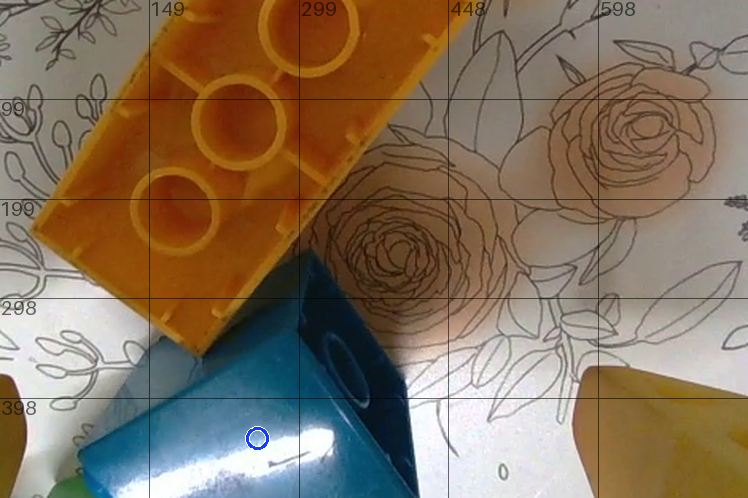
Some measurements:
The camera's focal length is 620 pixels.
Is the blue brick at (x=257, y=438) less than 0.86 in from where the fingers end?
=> yes
